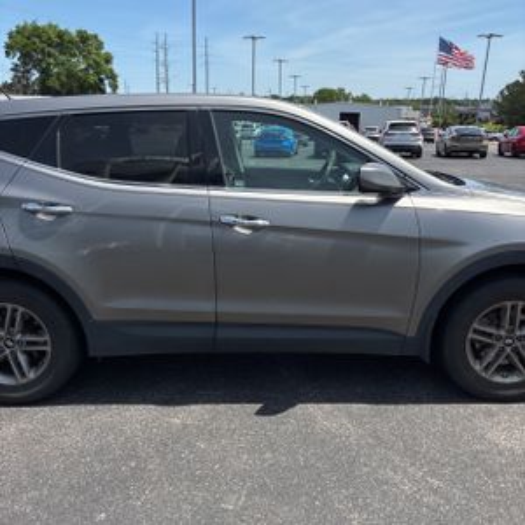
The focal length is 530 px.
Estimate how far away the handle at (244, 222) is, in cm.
262.1
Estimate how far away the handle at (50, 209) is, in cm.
261.1
